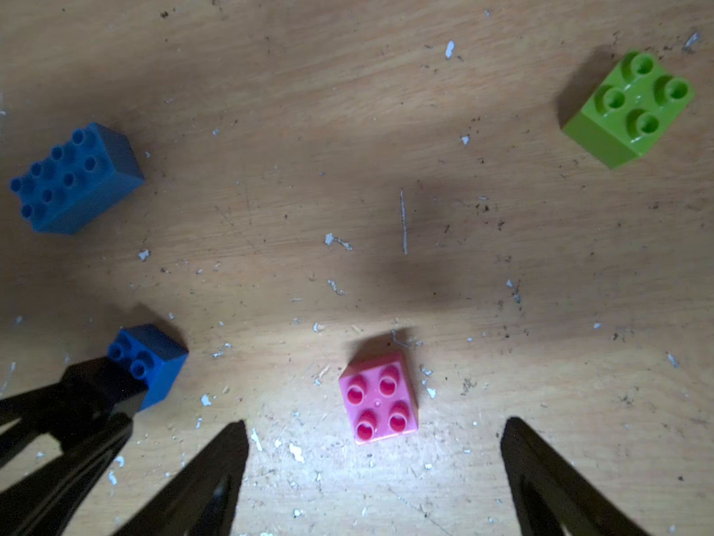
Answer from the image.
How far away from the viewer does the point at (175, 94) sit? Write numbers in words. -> seven inches
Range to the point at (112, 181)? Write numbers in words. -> seven inches
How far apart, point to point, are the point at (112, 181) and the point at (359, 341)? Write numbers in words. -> six inches
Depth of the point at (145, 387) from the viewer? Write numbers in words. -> six inches
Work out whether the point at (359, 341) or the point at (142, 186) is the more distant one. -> the point at (142, 186)
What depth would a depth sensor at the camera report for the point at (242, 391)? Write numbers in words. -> seven inches
